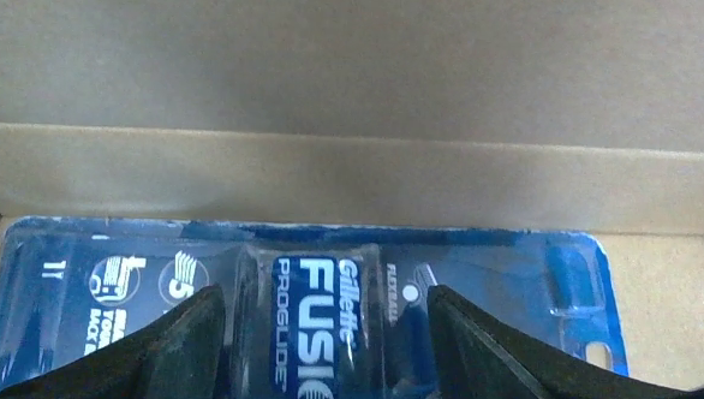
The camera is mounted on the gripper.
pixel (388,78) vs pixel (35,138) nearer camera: Pixel (388,78)
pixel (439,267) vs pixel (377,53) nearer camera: Pixel (377,53)
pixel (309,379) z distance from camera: 0.133 m
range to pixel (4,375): 0.148 m
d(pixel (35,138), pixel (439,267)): 0.122 m
